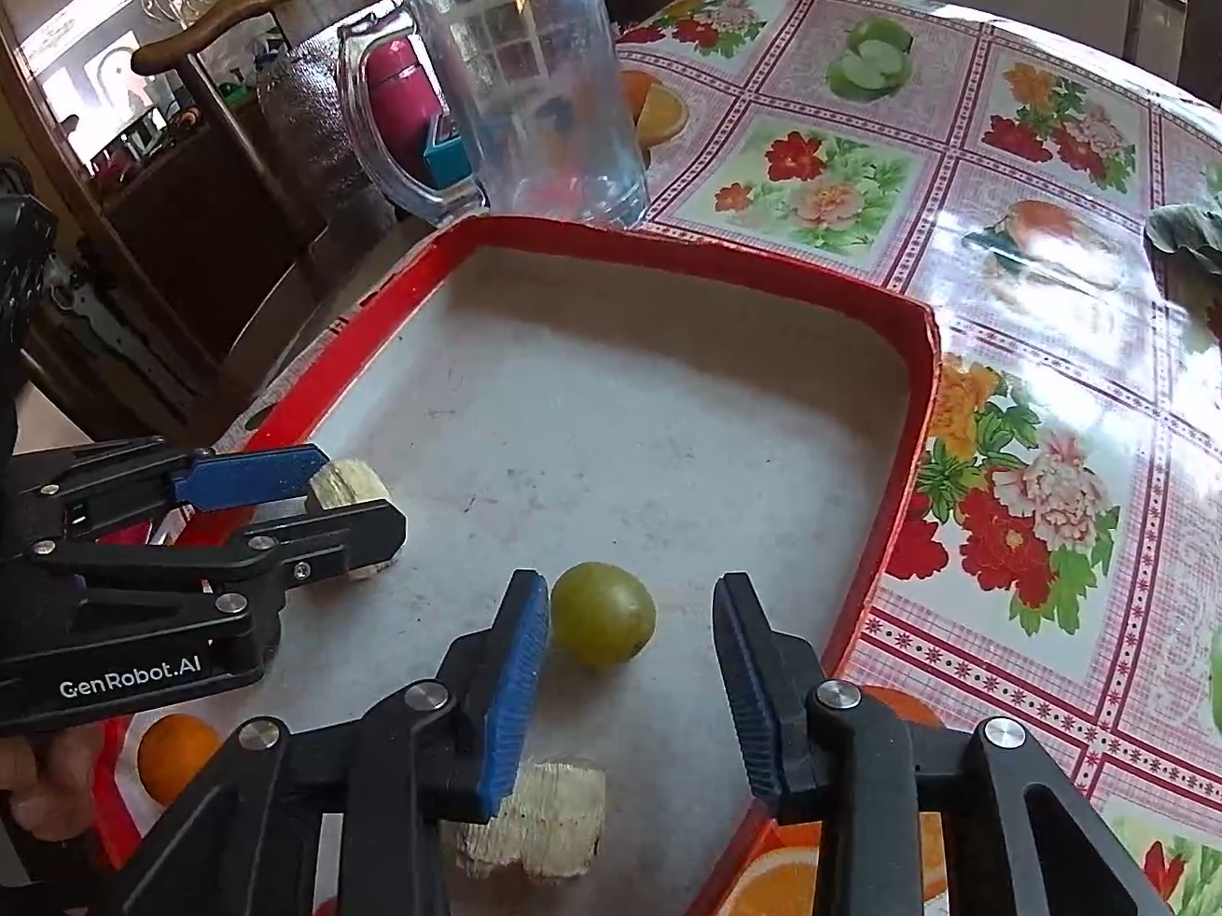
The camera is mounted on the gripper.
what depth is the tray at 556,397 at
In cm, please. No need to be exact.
The camera is 20 centimeters from the tray at 556,397.
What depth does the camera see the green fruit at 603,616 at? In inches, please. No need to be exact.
Its depth is about 5 inches.
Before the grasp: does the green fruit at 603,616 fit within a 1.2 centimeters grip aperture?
no
